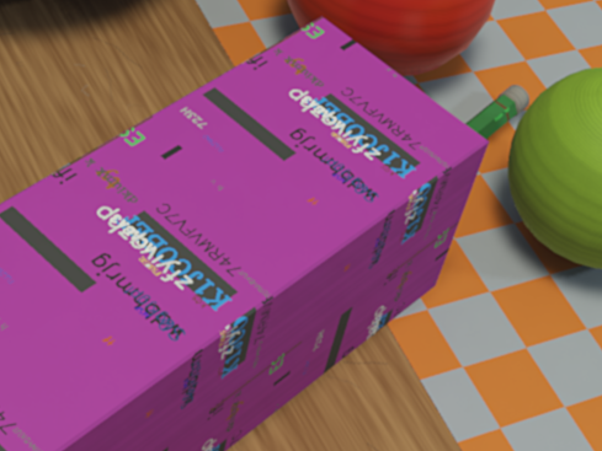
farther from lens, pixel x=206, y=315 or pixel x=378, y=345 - Pixel x=378, y=345
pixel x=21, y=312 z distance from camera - 0.344 meters
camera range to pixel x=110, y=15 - 0.521 meters
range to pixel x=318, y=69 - 0.418 meters
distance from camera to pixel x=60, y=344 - 0.340 meters
